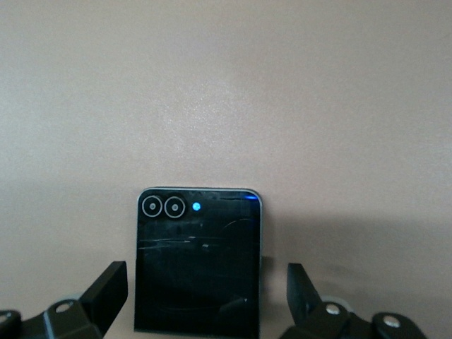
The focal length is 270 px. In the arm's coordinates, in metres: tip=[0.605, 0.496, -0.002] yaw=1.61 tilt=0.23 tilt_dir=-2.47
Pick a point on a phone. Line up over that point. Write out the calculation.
Phone: pixel (197, 261)
Where the gripper would land: (209, 270)
Gap right in the picture ≈ -0.005 m
Gap up in the picture ≈ 0.007 m
Picture right, in the arm's axes = (cos(yaw), sin(yaw)) = (cos(1.61), sin(1.61)) = (-0.039, 0.999)
Picture up, in the arm's axes = (-sin(yaw), cos(yaw)) = (-0.999, -0.039)
Move = gap right × picture right + gap up × picture up = -0.005 × (-0.039, 0.999) + 0.007 × (-0.999, -0.039) = (-0.007, -0.005) m
Target = tip + move = (0.605, 0.496) + (-0.007, -0.005) = (0.598, 0.491) m
Length of the move = √((-0.007)² + (-0.005)²) = 0.009 m
Lined up already (within 0.02 m)? 0.009 < 0.02, so yes
